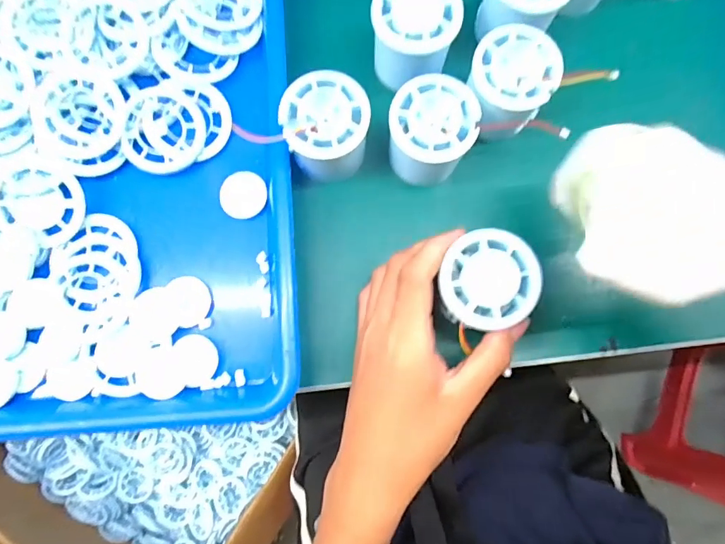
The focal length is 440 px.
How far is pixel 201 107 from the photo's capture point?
31.2 centimetres

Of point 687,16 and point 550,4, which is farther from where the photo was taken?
point 687,16

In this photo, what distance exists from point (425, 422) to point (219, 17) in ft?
0.999

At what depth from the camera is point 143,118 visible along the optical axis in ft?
0.995

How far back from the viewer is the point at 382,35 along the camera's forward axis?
282 millimetres

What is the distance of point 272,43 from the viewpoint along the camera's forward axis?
30.8 cm

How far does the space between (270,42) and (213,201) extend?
0.117 meters

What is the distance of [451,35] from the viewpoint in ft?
0.930

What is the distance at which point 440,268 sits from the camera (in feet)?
0.845

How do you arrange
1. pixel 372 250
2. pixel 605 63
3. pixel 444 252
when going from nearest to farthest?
pixel 444 252 → pixel 372 250 → pixel 605 63

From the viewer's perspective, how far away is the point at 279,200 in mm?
289

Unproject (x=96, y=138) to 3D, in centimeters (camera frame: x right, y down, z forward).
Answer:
(-18.0, -9.0, 30.0)

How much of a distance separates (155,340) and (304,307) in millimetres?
99

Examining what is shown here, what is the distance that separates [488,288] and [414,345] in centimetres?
5.8

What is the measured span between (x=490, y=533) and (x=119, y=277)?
36.0 cm

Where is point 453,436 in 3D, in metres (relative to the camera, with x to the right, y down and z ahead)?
(0.051, 0.092, 0.249)

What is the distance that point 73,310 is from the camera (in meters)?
0.291

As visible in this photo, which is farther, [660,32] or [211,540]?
[211,540]

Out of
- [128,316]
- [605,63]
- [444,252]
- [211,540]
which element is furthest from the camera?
[211,540]

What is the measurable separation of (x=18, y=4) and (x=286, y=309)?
0.920 feet

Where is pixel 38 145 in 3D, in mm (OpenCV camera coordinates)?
(-214, -84, 294)

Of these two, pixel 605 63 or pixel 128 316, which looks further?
pixel 605 63

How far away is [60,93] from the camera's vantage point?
0.295m
